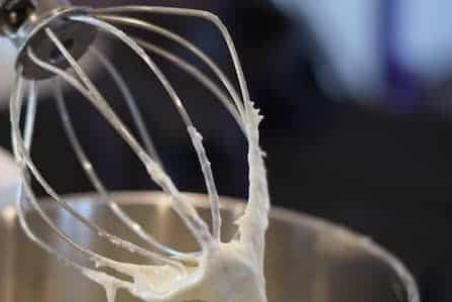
Question: How far back from the lens is the whisk top hub? Tell me briefly.
Answer: The whisk top hub sits 69.2 cm from the camera.

Question: Is point (291, 249) further away from the camera than point (251, 235)?
Answer: yes

Question: how far away is the metal whisk loop at (139, 145) from the whisk top hub at (46, 45)
Use a full sentence.
Answer: Measured in 3D, the distance from the whisk top hub at (46, 45) to the metal whisk loop at (139, 145) is 6.6 cm.

